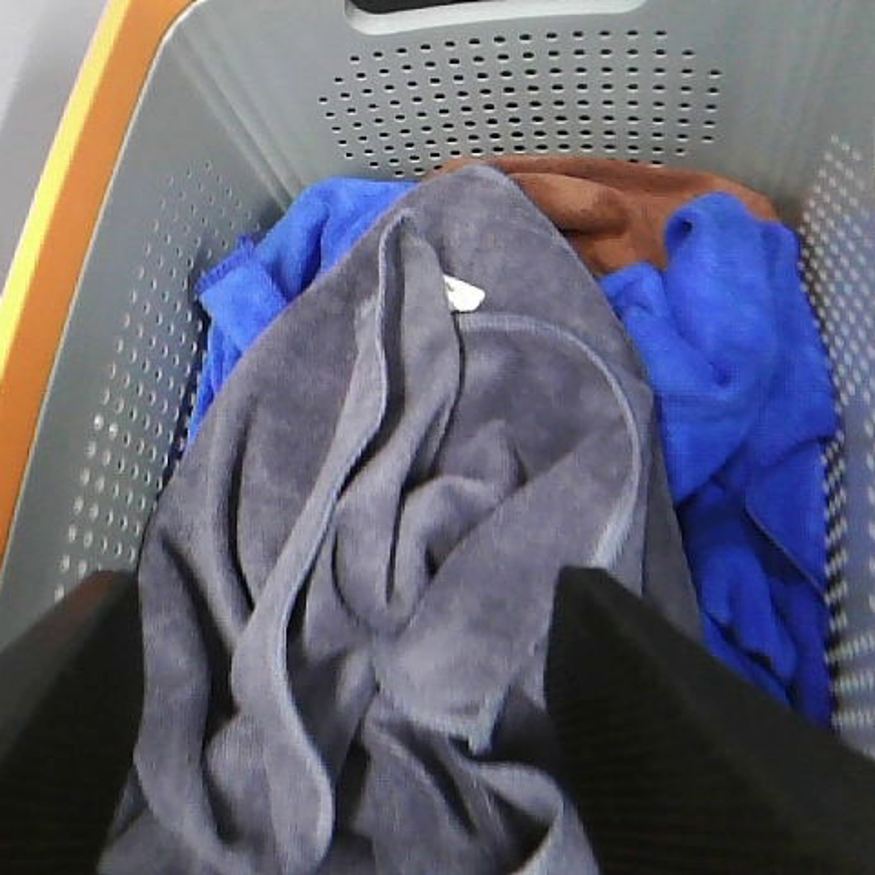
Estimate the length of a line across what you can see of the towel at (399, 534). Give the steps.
True span: about 19.4 cm
Opposite edges: (158, 502), (686, 572)
Apparent span = sqrt((686 - 158)^2 + (572 - 502)^2) = 533 px
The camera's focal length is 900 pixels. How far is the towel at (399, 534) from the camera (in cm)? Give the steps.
Depth = focal length * true span / apparent span = 900 * 19.4 / 533 = 32.8 cm
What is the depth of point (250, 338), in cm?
36.2
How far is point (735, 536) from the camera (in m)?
0.309
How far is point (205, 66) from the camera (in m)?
0.368
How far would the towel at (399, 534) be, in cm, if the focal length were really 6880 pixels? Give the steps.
Depth = focal length * true span / apparent span = 6880 * 19.4 / 533 = 250.4 cm
